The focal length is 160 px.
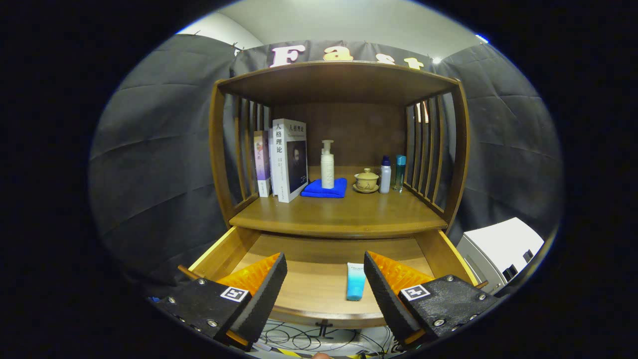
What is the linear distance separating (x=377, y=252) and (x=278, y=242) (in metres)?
0.271

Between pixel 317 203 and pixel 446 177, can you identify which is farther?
pixel 446 177

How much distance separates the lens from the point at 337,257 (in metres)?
0.368

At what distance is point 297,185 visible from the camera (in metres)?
0.515

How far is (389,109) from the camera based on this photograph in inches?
21.08

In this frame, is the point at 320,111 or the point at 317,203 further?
the point at 320,111

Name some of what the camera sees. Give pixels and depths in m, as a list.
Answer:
- countertop [339, 217]: 0.375 m
- white pump bottle [327, 169]: 0.532 m
- little lidded cup [367, 180]: 0.505 m
- drawer [319, 279]: 0.299 m
- folded blue cloth [320, 192]: 0.509 m

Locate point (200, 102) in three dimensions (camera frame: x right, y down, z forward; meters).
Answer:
(-0.781, -0.606, 0.673)

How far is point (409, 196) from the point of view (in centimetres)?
47.7

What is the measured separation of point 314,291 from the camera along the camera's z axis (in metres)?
0.264

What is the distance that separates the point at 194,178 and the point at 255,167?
60.3 cm

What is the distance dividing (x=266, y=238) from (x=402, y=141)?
0.632 metres

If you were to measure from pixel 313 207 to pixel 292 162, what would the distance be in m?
0.164

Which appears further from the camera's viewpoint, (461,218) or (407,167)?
(461,218)

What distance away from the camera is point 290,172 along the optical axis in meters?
0.467

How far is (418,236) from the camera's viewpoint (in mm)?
383

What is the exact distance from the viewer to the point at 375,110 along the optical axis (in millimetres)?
544

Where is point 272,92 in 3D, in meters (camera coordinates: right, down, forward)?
(-0.147, -0.312, 0.384)
